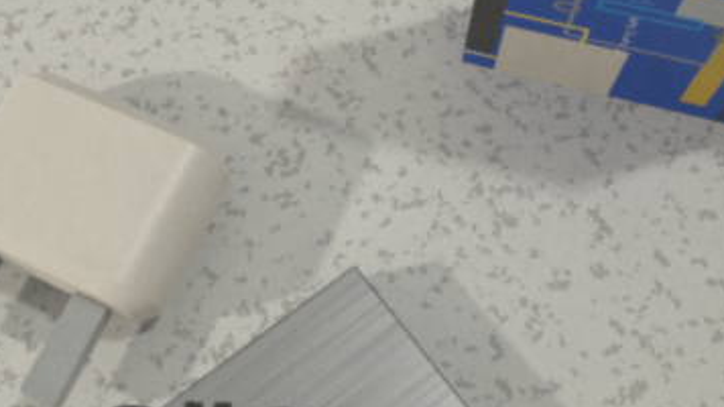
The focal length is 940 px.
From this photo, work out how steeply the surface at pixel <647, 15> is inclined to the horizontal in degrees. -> about 90 deg
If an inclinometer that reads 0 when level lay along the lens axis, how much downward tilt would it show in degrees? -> about 70 deg
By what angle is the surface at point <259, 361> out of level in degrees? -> about 0 deg
